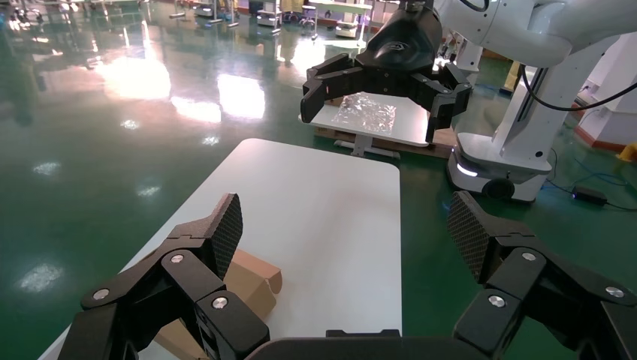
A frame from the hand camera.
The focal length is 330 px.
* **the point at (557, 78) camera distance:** 77.9 centimeters.
